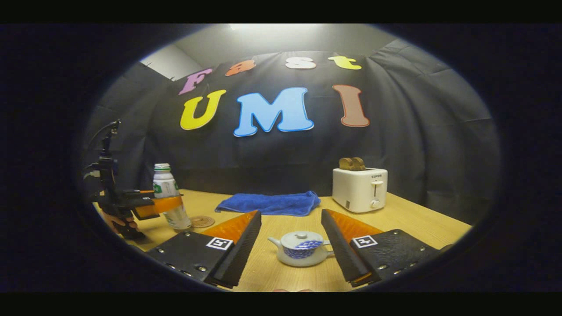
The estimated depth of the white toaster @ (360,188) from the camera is 34.5 cm.
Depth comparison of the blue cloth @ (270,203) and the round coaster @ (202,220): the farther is the blue cloth.
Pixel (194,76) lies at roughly 71.0 cm from the camera.
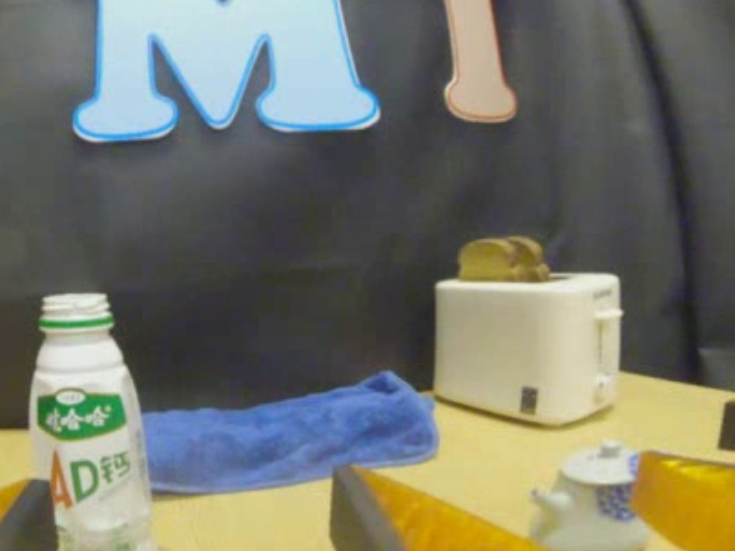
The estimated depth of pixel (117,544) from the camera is 27.8 cm.
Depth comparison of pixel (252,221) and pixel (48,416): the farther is pixel (252,221).
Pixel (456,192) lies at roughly 79.5 cm from the camera.
